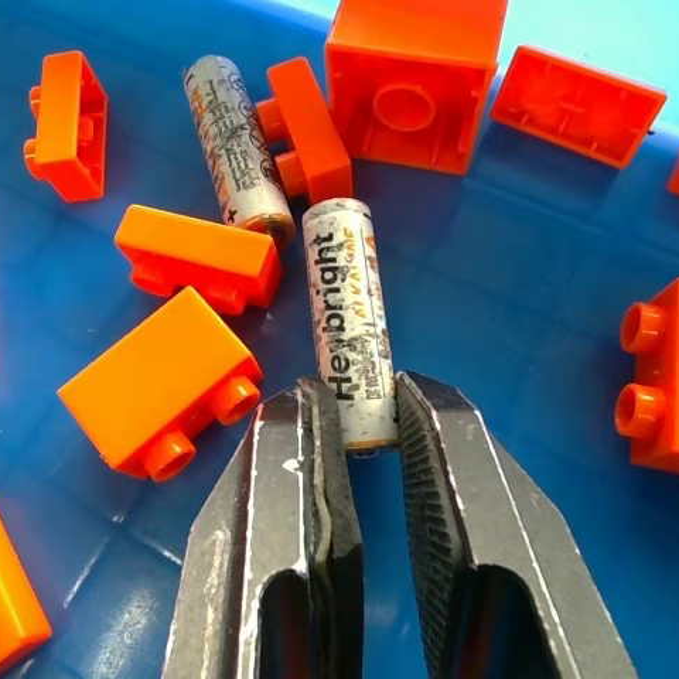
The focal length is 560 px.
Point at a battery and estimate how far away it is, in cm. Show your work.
Position in the image: (241, 163)
Opposite edges: (207, 163), (266, 144)
Size in pixels = sqrt((266 - 207)^2 + (163 - 144)^2) = 62 px
Actual size ≈ 1.3 cm
Distance from the camera = focal length * actual size / size in pixels = 560 * 1.3 / 62 = 11.7 cm
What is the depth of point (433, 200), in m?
0.123
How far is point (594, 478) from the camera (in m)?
0.101
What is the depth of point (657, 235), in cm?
11.6
